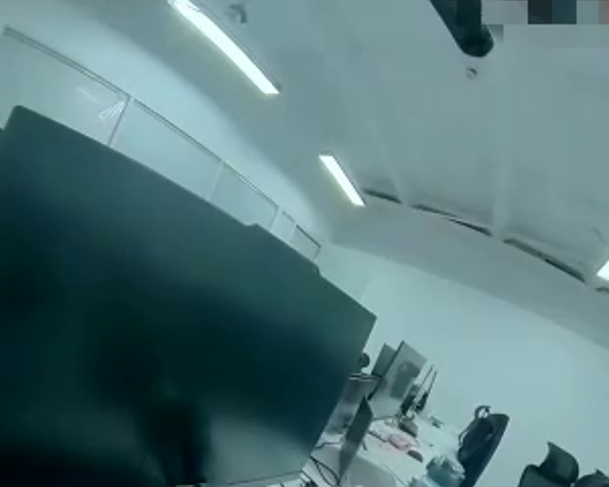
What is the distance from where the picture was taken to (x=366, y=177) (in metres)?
5.338

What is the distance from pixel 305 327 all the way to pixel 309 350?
0.039 metres

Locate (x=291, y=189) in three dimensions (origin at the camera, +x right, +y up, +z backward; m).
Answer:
(-0.170, 0.748, -4.514)

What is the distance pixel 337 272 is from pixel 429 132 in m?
2.482

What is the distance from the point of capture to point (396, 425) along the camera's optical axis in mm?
1909

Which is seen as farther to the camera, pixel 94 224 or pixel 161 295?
pixel 161 295

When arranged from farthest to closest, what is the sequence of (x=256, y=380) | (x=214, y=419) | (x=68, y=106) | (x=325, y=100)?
1. (x=325, y=100)
2. (x=68, y=106)
3. (x=256, y=380)
4. (x=214, y=419)

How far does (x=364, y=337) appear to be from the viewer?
0.515 m

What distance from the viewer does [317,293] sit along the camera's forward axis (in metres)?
0.385

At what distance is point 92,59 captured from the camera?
2.101 metres

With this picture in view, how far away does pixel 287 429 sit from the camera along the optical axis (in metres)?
0.387

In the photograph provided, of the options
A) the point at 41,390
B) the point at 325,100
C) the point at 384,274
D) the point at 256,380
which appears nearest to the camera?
the point at 41,390

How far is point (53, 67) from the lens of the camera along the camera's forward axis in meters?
1.854

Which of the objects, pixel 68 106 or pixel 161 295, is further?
pixel 68 106

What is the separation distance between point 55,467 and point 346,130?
4.616 meters

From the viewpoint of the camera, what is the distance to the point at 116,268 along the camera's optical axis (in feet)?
0.629

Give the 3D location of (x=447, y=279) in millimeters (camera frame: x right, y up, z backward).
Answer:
(2112, -434, -4694)

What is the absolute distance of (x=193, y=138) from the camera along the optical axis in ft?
10.061

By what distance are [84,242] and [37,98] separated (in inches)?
105.20

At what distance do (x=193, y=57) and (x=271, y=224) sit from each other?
220.3 cm

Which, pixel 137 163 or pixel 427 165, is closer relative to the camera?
pixel 137 163

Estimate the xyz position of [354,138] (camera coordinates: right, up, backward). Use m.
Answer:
(0.699, 1.417, -4.490)

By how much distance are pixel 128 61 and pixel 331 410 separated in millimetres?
3078
